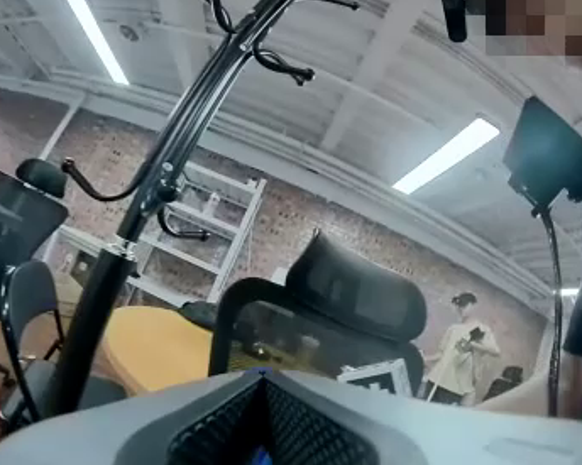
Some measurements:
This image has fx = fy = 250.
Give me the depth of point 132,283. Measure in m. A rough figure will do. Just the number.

2.1

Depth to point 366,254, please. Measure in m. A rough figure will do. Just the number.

3.2

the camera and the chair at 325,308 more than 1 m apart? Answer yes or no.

no

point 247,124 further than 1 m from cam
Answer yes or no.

yes

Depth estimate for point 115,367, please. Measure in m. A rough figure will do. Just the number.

0.4

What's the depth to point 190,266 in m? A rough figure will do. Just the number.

2.7

